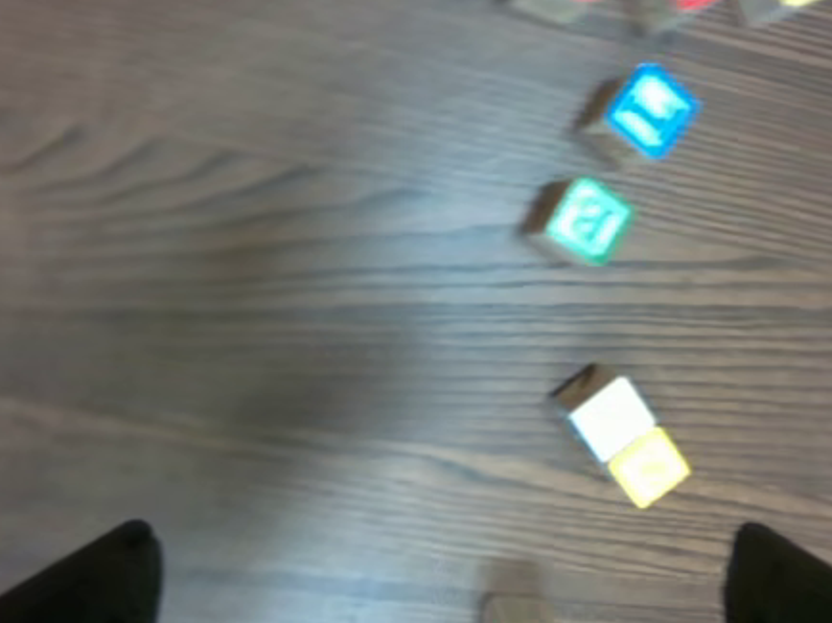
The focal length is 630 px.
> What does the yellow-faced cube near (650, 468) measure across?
A gripper closing on the yellow-faced cube near (650, 468) needs an opening of about 1.2 in.
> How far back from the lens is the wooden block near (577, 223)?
Along the camera's viewing axis, the wooden block near (577, 223) is 10.4 in out.
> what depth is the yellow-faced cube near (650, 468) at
The photo places the yellow-faced cube near (650, 468) at a depth of 11.3 in.
